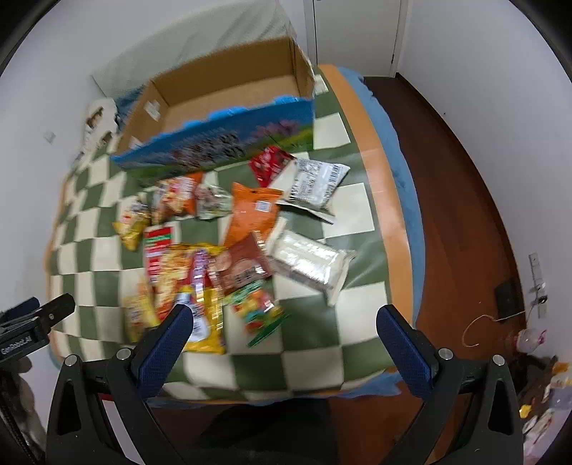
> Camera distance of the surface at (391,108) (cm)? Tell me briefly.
From the viewpoint of this photo, the surface at (391,108) is 141.8 cm away.
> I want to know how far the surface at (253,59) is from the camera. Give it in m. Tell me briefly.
From the lens, the surface at (253,59) is about 0.359 m away.
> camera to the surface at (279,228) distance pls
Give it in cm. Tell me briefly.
The range from the camera to the surface at (279,228) is 28.3 cm.
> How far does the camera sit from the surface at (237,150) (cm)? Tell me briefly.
The surface at (237,150) lies at roughly 33.3 cm from the camera.
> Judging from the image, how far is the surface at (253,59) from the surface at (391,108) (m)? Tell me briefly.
The estimated distance from the surface at (391,108) to the surface at (253,59) is 1.601 m.
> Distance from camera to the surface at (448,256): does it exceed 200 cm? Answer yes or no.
No.
